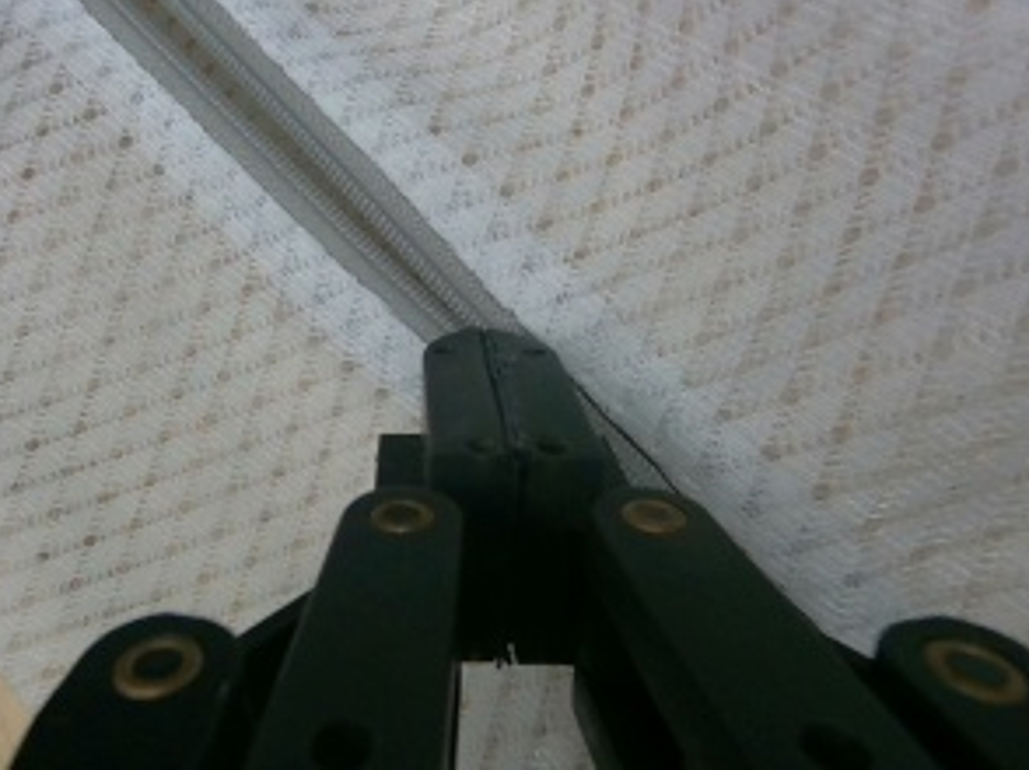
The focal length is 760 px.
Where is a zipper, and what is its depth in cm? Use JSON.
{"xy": [257, 124], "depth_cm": 11.3}
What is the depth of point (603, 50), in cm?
11.8
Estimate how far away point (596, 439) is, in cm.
7.8
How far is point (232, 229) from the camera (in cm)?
11.0
